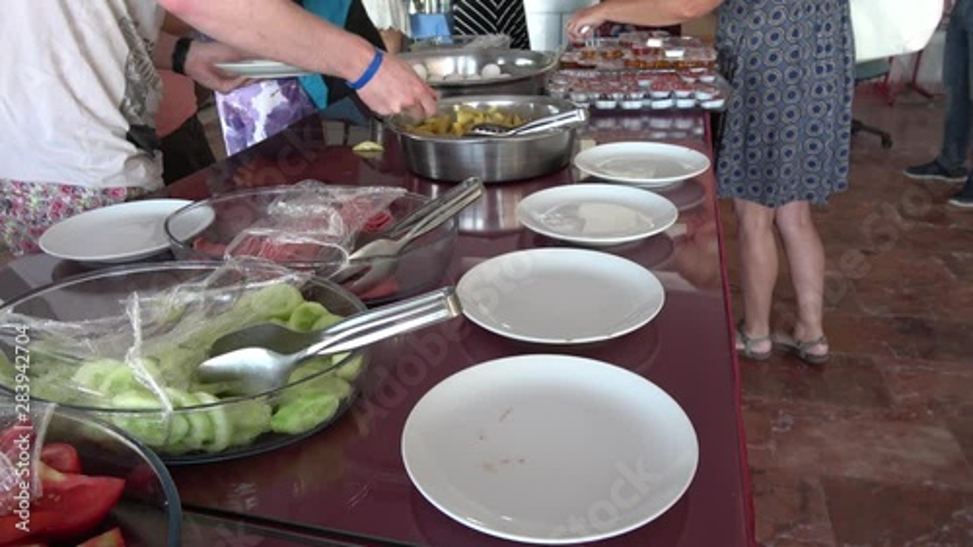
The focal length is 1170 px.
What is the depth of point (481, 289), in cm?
134.1
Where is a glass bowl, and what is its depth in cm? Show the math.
Location: (257, 203)
Edges: (168, 218), (448, 257)
Size in pixels = sqrt((448 - 168)^2 + (257 - 218)^2) = 283 px
True size ≈ 34.1 cm
Depth = focal length * true size / size in pixels = 1170 * 34.1 / 283 = 141.0 cm
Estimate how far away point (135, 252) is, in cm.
142.0
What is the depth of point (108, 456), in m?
1.003
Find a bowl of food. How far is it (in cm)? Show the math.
Location: (316, 232)
Edges: (168, 220), (452, 248)
Size in pixels = sqrt((452 - 168)^2 + (248 - 220)^2) = 285 px
True size ≈ 34.5 cm
Depth = focal length * true size / size in pixels = 1170 * 34.5 / 285 = 141.6 cm
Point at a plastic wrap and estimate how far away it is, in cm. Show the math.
Location: (294, 222)
Edges: (193, 242), (403, 193)
Size in pixels = sqrt((403 - 193)^2 + (242 - 193)^2) = 216 px
True size ≈ 26.5 cm
Depth = focal length * true size / size in pixels = 1170 * 26.5 / 216 = 143.5 cm
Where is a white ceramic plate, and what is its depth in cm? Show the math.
Location: (551, 448)
Edges: (403, 444), (695, 456)
Size in pixels = sqrt((695 - 403)^2 + (456 - 444)^2) = 292 px
True size ≈ 27.0 cm
Depth = focal length * true size / size in pixels = 1170 * 27.0 / 292 = 108.2 cm
